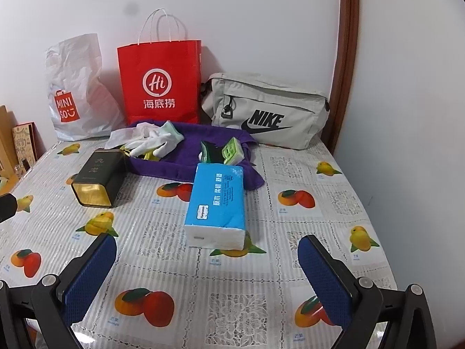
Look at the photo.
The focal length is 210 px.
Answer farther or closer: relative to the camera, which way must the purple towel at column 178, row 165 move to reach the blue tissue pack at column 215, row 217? closer
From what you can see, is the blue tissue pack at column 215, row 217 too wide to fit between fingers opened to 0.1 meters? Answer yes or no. no
